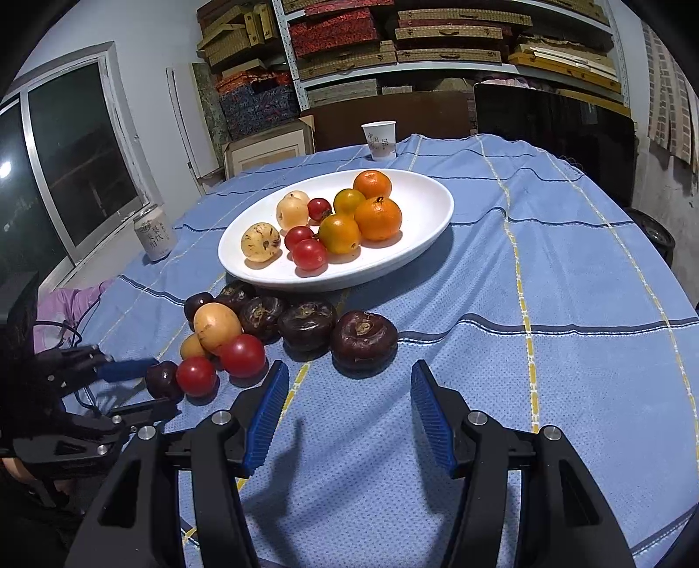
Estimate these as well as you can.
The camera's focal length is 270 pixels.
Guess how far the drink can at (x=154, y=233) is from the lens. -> About 35.7cm
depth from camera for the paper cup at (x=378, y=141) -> About 49.4cm
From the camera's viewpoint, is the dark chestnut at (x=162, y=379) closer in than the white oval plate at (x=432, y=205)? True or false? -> True
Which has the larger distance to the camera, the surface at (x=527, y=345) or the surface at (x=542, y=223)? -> The surface at (x=542, y=223)
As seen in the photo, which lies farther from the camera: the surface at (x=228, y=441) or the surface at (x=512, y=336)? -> The surface at (x=512, y=336)
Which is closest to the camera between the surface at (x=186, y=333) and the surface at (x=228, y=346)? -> The surface at (x=228, y=346)
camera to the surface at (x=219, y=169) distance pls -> About 149.1cm
